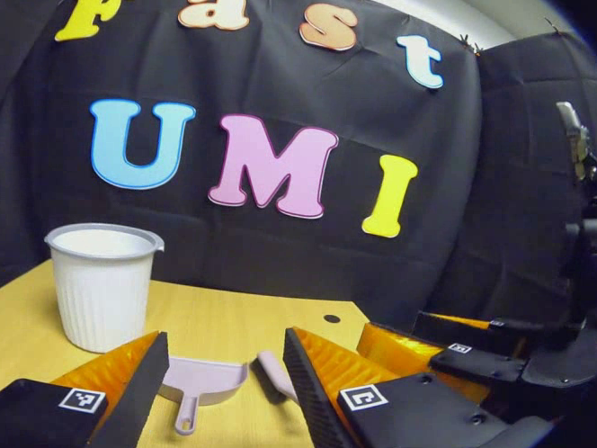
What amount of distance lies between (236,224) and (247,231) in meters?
0.04

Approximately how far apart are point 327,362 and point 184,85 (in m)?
0.85

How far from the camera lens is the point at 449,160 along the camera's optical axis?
101.1 centimetres

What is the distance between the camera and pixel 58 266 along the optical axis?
34.7 cm

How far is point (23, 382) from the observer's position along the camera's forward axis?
0.156 ft

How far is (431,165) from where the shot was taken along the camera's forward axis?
3.231ft

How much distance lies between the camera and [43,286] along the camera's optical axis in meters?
0.54

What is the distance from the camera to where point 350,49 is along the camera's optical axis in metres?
0.82

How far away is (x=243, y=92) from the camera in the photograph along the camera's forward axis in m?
0.74

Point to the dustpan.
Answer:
(205, 379)

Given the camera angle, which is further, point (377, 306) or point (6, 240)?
point (377, 306)

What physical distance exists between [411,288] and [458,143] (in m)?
0.68

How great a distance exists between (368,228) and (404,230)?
0.16 meters

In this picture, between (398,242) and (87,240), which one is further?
(398,242)

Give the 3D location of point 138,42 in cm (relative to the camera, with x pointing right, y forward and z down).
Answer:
(-44.4, 62.3, -65.7)

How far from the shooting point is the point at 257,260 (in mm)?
853

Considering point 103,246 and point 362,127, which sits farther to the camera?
point 362,127

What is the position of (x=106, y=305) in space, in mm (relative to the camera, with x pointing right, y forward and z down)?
(-309, 379, 158)
